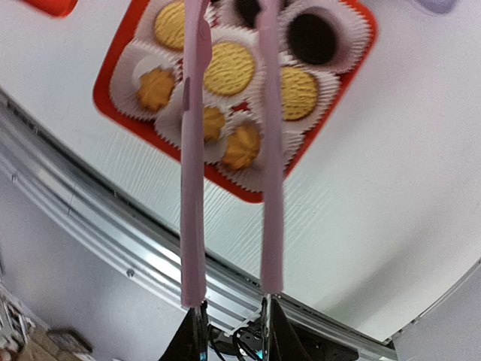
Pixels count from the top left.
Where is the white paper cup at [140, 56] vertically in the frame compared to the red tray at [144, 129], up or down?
up
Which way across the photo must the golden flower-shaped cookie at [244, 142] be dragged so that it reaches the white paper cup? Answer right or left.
left
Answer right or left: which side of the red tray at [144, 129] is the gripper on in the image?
right
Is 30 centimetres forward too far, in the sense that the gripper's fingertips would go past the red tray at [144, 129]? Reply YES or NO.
YES
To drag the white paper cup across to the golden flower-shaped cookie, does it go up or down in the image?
down
